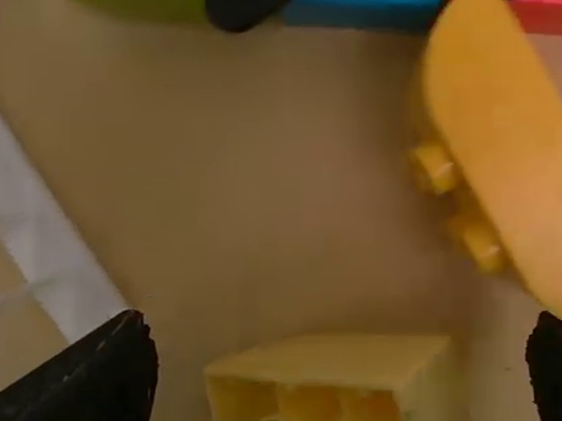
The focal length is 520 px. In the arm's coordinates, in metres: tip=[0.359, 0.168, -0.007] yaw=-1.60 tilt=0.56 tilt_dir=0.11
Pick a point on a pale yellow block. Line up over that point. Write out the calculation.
Pale yellow block: at (324, 400)
Going straight down, the gripper lands at: (337, 339)
Offset right in the picture ≈ -0.002 m
Offset up in the picture ≈ -0.009 m
Picture right, in the arm's axes = (cos(yaw), sin(yaw)) = (cos(-1.60), sin(-1.60)) = (-0.029, -1.000)
Picture up, in the arm's axes = (-sin(yaw), cos(yaw)) = (1.000, -0.029)
Move = offset right × picture right + offset up × picture up = -0.002 × (-0.029, -1.000) + (-0.009) × (1.000, -0.029) = (-0.009, 0.002) m
Target = tip + move = (0.359, 0.168) + (-0.009, 0.002) = (0.350, 0.170) m
Distance to move = √((-0.009)² + 0.002²) = 0.009 m
Lined up before moving (within 0.02 m)? 0.009 < 0.02, so yes
